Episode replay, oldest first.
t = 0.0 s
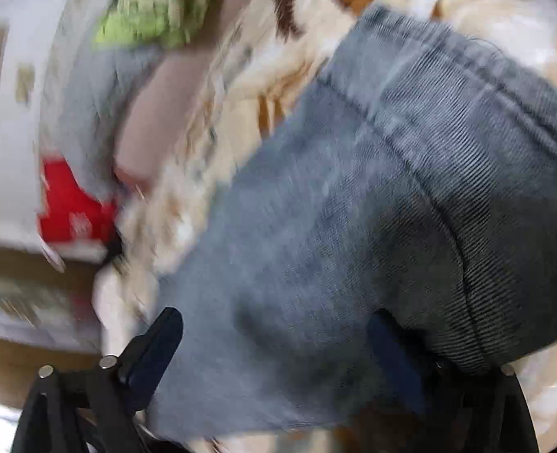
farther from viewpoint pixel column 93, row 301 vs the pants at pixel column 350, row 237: pixel column 93, row 301
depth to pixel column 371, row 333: 90 mm
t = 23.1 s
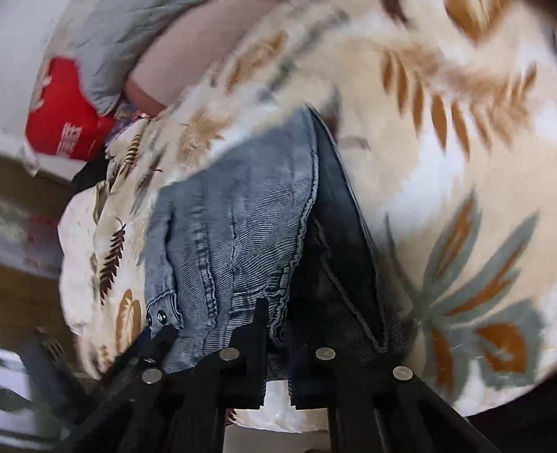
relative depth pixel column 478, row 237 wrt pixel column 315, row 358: 44 mm
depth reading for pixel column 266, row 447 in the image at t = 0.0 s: 130 mm
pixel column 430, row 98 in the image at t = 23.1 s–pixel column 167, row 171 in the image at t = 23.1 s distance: 400 mm
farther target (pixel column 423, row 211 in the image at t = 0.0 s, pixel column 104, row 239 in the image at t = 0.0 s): pixel column 104, row 239 in the image at t = 0.0 s
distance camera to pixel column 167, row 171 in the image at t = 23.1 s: 402 mm
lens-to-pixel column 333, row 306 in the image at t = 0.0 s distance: 112 mm
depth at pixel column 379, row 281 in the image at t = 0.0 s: 96 mm
